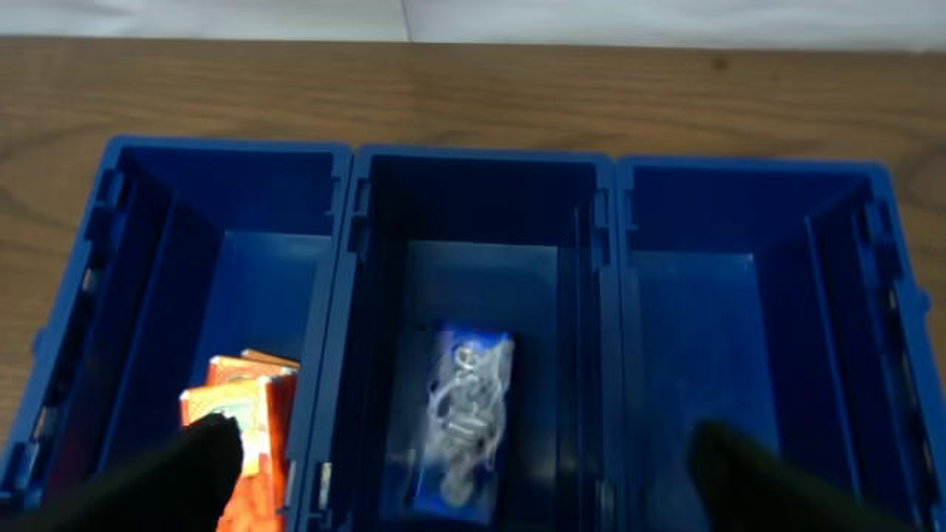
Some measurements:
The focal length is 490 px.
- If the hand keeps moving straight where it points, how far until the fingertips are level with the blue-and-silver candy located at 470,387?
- About 0.088 m.
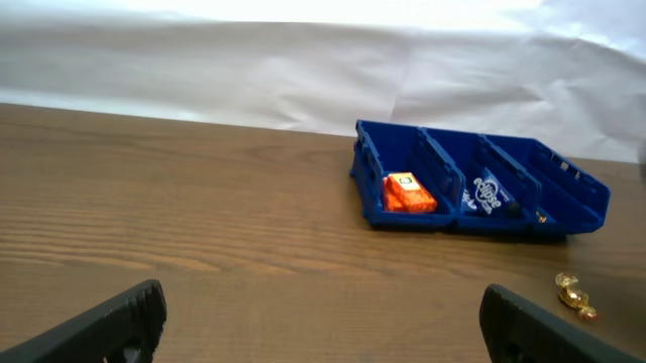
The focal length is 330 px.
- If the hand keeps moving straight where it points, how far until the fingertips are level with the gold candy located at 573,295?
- About 0.186 m.
